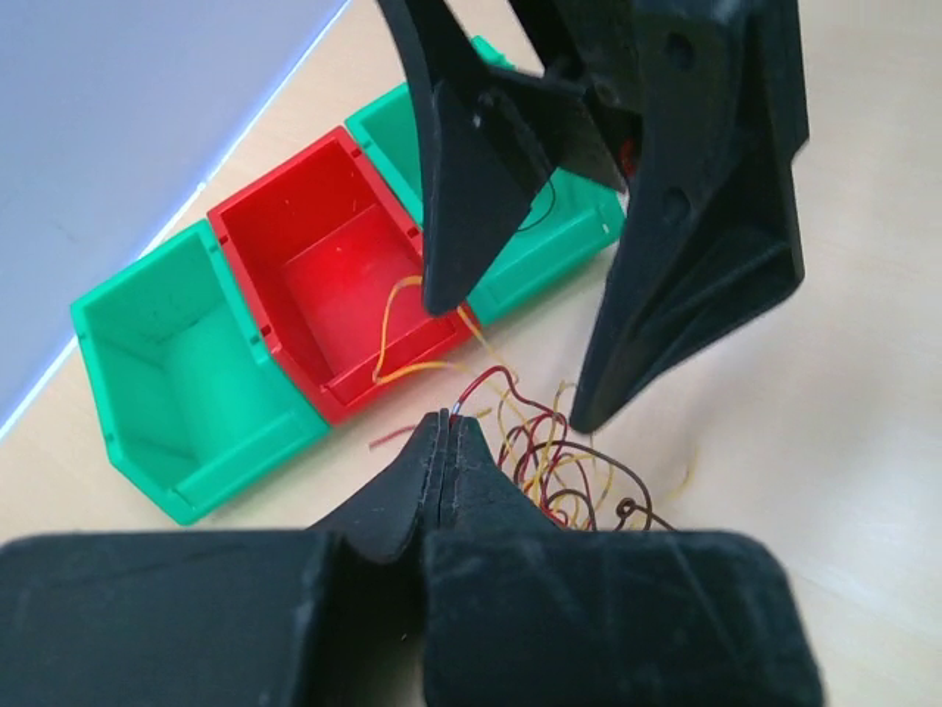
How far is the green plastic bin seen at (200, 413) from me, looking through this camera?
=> 443 mm.
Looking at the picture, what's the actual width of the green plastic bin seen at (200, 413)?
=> 119 mm.
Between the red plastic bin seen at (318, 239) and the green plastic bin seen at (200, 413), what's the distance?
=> 167 mm.
